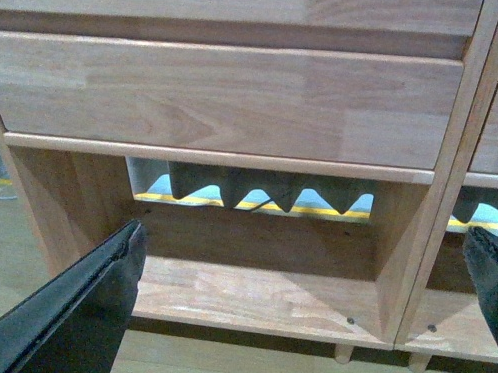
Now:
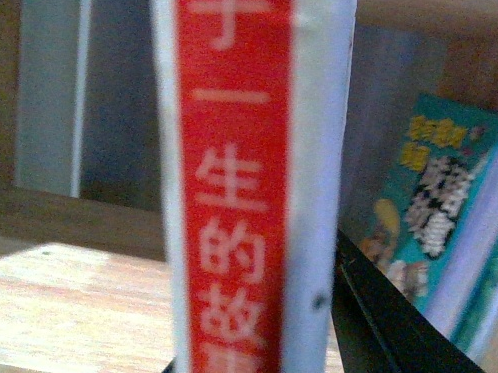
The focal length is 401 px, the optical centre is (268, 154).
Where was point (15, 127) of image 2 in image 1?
out of view
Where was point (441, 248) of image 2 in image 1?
out of view
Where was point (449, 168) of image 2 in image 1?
out of view
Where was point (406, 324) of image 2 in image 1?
on the gripper
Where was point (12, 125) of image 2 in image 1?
out of view
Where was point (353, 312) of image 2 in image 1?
on the gripper
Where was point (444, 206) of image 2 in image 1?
out of view
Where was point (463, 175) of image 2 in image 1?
out of view
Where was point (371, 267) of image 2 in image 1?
on the gripper
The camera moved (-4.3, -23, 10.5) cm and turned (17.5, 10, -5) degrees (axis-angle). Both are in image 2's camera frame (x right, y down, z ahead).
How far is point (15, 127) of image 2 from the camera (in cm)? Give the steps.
Same point in image 1: out of view, so can't triangulate
Depth by eye ~ 55.3 cm
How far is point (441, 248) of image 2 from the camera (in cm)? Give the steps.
Same point in image 1: out of view, so can't triangulate
Depth by eye ~ 35.3 cm
